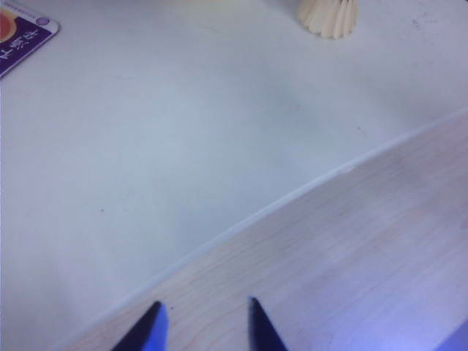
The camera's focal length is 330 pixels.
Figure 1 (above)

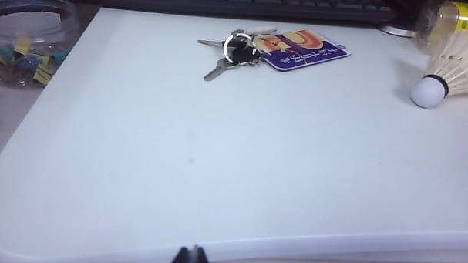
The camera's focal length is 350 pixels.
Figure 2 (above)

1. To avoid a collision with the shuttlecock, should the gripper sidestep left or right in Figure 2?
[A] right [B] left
B
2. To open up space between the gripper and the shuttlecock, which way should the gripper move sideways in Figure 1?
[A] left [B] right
A
